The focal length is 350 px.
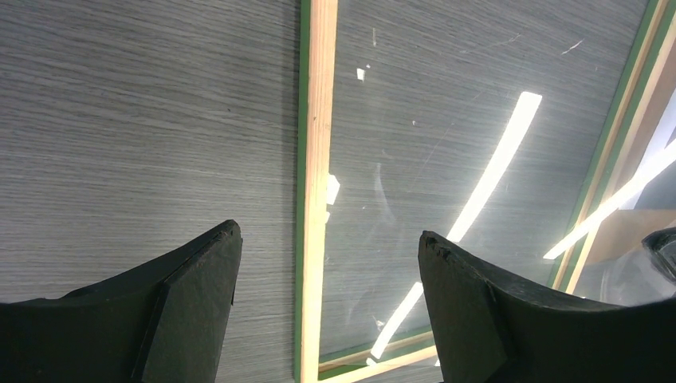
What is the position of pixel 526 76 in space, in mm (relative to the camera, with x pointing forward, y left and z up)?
(278, -154, 94)

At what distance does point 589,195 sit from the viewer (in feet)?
1.230

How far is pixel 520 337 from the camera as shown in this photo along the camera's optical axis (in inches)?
2.69

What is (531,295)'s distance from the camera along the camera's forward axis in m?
0.075

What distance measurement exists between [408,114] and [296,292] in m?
0.160

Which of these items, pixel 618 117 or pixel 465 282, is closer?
pixel 465 282

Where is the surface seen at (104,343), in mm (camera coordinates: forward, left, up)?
(60, 41, -27)

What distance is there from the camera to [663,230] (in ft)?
0.830

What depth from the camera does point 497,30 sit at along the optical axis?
0.824 ft

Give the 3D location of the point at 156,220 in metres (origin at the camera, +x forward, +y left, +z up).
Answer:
(0.210, 0.111, -0.018)

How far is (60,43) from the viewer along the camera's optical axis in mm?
162

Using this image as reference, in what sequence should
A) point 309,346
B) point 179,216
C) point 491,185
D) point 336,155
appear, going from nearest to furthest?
point 179,216 < point 336,155 < point 309,346 < point 491,185

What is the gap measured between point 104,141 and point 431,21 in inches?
8.37

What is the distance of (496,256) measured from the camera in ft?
1.157

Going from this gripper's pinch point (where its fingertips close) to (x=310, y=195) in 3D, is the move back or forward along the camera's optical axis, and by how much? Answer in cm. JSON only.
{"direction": "forward", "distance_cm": 8.3}

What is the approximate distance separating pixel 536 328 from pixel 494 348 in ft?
0.064

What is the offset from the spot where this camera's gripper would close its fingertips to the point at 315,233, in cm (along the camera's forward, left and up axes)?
(9.9, 1.3, -1.1)

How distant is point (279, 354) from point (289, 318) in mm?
37

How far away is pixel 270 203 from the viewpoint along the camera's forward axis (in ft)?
0.770

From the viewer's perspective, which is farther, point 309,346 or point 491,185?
point 491,185

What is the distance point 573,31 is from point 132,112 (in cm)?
33.0

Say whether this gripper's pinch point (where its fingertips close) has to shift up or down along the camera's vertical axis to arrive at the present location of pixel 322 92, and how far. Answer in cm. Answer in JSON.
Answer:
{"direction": "up", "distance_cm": 7.9}

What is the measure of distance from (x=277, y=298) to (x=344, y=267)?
0.192 feet

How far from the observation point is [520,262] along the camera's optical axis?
14.67 inches

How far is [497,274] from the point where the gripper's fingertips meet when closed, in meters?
0.073

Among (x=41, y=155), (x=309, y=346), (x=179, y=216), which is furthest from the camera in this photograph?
(x=309, y=346)

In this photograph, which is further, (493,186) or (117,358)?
(493,186)
